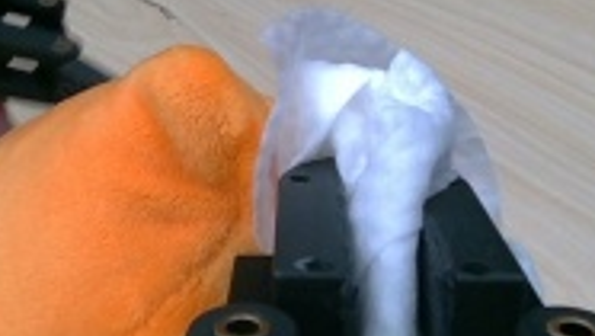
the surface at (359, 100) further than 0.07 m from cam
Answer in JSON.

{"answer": true}

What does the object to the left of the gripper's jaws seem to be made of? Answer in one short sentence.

It seems to be made of soft, plush fabric.

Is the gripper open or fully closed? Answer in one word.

Open

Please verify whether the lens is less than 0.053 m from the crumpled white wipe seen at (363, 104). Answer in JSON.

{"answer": false}

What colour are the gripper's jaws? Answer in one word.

Black

